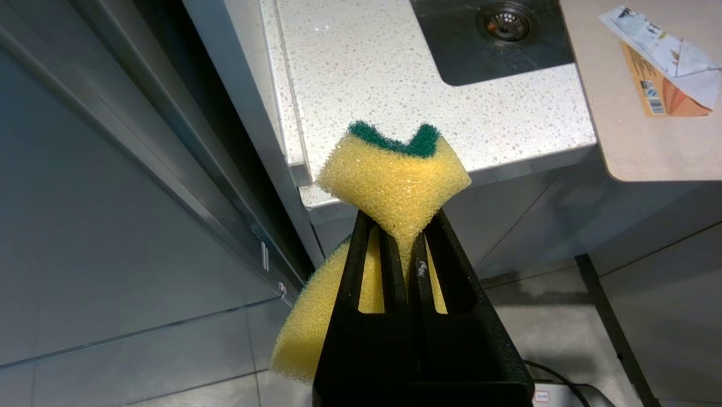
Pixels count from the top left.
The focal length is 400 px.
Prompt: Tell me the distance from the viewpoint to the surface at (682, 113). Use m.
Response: 0.388 m

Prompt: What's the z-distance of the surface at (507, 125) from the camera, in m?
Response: 0.389 m

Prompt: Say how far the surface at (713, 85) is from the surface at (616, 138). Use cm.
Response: 13.4 cm

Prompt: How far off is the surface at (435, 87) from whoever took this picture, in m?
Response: 0.410 m

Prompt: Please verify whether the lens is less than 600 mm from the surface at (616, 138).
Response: Yes

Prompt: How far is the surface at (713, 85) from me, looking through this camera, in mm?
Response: 402 mm

